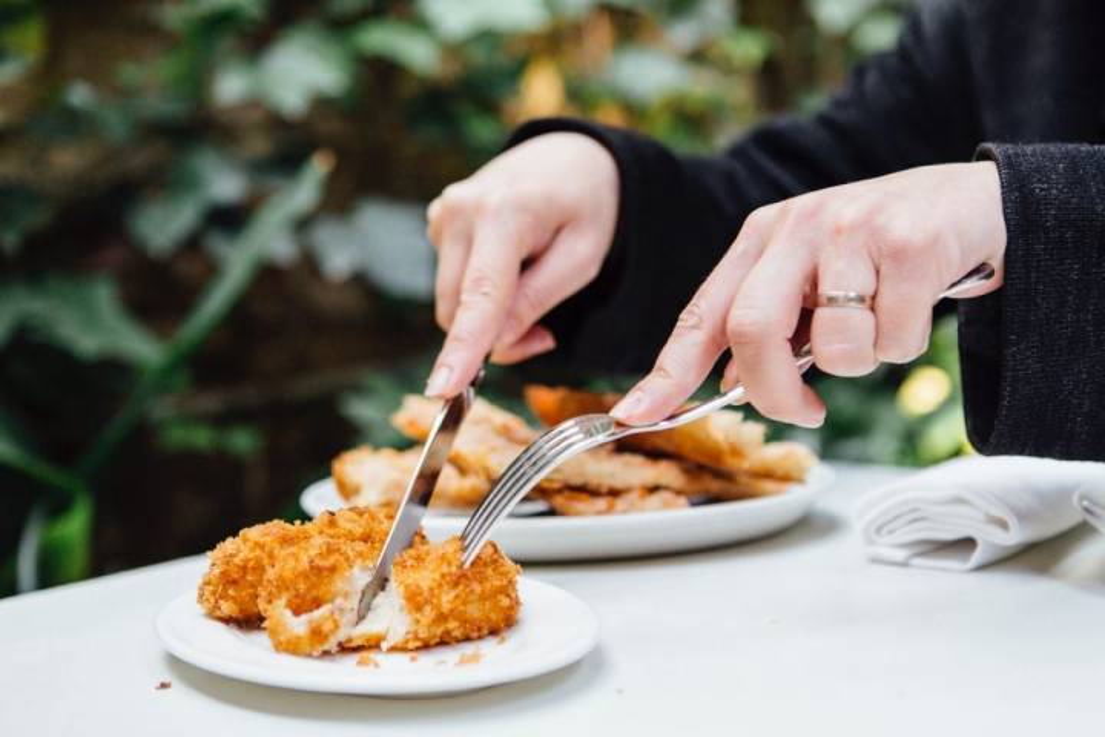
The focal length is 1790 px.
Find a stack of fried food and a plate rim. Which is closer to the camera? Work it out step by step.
Stack of fried food: pixel (590, 473), depth ≈ 81.3 cm
Plate rim: pixel (382, 687), depth ≈ 59.1 cm
Comparison: 59.1 < 81.3
Answer: plate rim
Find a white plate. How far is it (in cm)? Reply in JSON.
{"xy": [622, 528], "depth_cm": 77.3}
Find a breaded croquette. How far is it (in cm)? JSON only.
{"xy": [336, 576], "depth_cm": 65.3}
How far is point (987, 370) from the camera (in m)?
0.721
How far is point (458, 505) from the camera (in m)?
0.815
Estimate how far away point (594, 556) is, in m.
0.794
